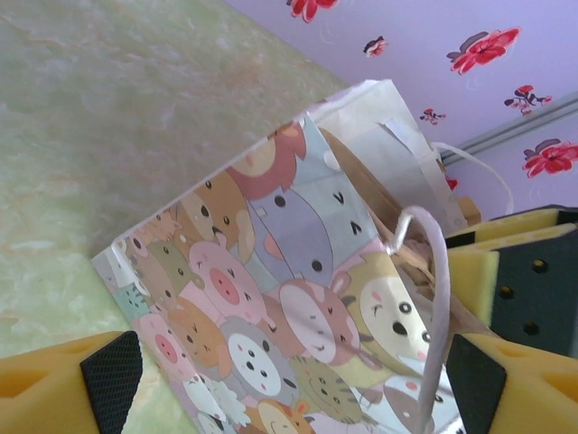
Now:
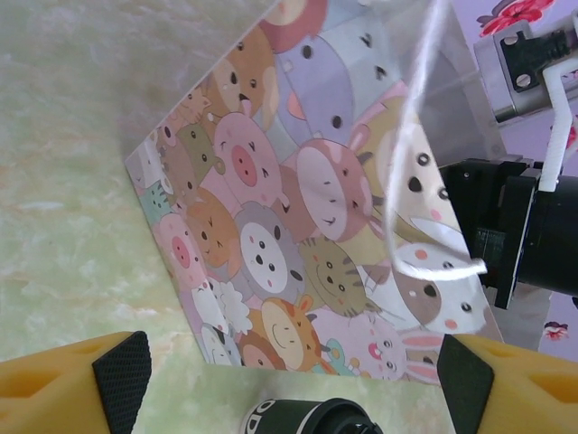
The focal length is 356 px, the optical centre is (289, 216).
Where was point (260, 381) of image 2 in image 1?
hidden
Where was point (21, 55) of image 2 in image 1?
[16, 104]
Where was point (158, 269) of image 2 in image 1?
hidden
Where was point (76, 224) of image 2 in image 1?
[66, 261]
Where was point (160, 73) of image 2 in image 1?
[147, 115]
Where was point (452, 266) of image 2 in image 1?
moved
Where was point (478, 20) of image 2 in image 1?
[448, 55]
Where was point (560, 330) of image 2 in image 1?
hidden
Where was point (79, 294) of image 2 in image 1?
[68, 329]
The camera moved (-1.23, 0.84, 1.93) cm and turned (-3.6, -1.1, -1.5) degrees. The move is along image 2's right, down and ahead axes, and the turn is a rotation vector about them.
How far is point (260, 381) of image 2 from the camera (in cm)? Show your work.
Match in image 1: hidden, so can't triangulate
Depth ≈ 37.6 cm
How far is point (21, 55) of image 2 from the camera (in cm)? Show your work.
Match in image 1: (16, 104)
Lens distortion: small
With the camera's turn undone = (16, 104) rotated by (3.6, 1.1, 1.5) degrees = (24, 74)
Parallax in y = 74 − 55 = 19 px
Pixels from centre = 74 − 216 = -142 px
Depth = (focal length × move down − pixels from centre × move ahead) / parallax = (356 × 0.84 − (-142) × 1.93) / 19 = (299.04 − (-274.06)) / 19 = 573.1 / 19 = 30.2 cm
